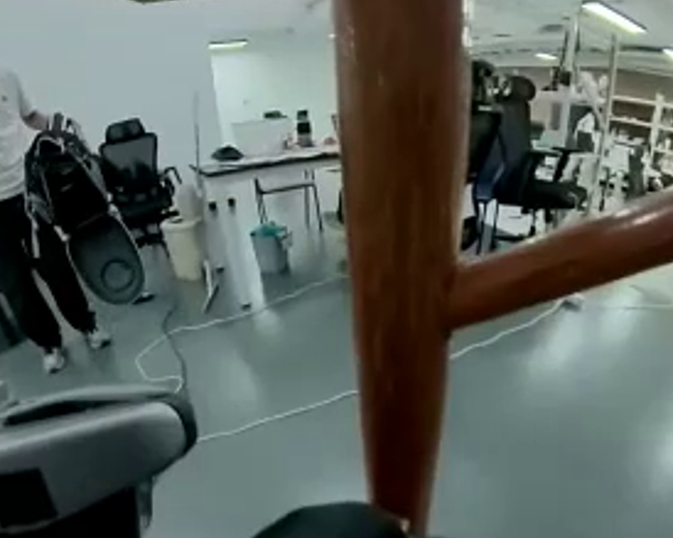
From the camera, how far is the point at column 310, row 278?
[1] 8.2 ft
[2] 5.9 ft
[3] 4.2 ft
[1]

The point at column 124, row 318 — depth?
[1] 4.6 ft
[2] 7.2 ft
[2]

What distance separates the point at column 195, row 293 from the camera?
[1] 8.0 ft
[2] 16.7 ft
[1]

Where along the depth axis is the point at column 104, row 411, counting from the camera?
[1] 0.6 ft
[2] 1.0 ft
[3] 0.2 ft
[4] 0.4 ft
[4]

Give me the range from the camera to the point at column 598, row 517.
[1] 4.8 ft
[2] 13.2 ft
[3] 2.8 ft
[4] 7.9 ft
[3]

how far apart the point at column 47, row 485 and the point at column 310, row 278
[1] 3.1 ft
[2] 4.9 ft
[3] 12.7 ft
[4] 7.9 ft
[4]

